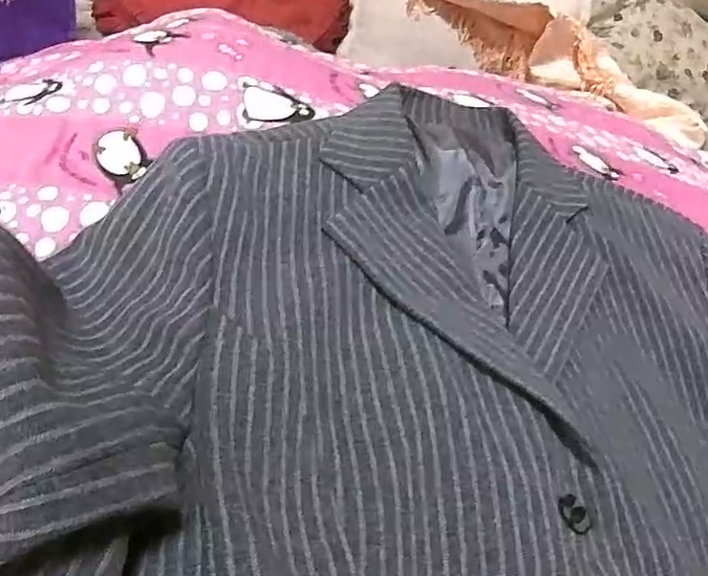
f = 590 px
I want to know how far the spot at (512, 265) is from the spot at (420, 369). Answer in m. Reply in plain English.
Just about 0.117 meters.
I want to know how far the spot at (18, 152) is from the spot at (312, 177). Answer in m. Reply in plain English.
Just about 0.201 meters.
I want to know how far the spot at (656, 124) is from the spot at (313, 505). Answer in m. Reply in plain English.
Just about 0.792 meters.
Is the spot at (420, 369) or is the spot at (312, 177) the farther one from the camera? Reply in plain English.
That would be the spot at (312, 177).
